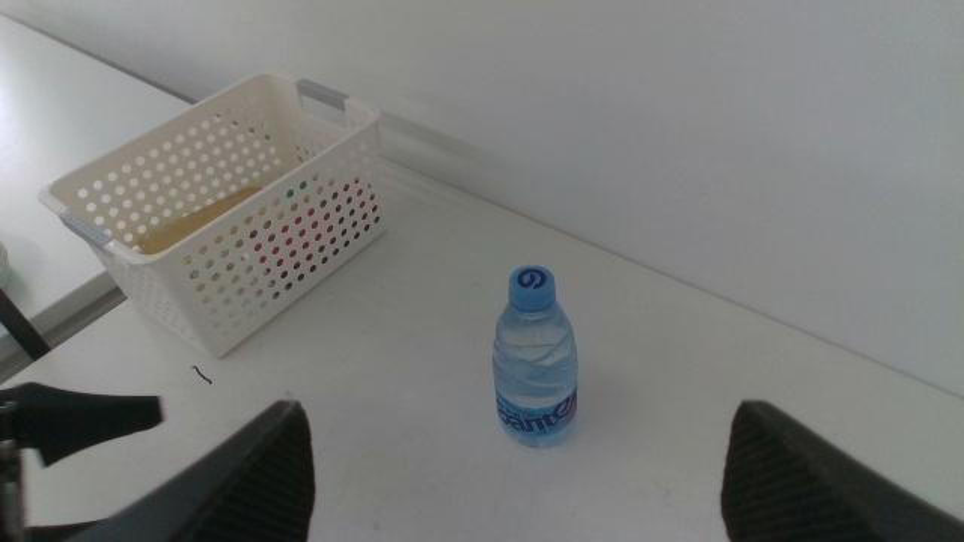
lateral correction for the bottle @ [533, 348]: Right
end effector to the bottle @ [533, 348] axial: 31.5 cm
